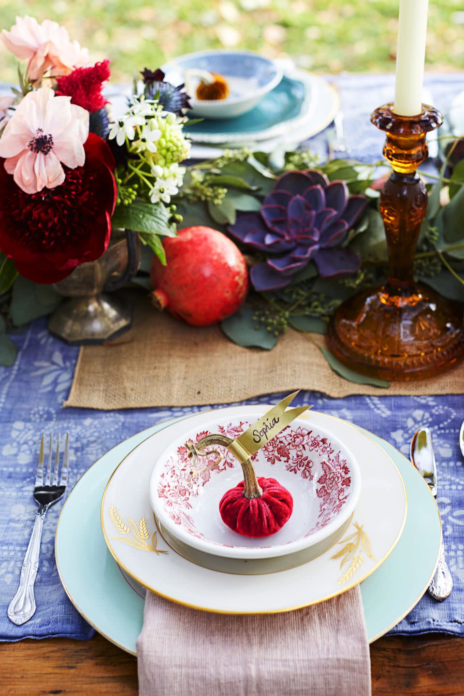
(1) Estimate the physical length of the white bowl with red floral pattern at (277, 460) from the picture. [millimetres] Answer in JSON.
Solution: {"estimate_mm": 173}
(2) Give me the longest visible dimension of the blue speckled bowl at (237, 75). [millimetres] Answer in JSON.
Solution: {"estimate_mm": 155}
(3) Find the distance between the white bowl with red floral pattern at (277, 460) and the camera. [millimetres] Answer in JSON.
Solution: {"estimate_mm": 958}
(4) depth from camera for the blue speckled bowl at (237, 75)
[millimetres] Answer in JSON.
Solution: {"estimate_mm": 1578}
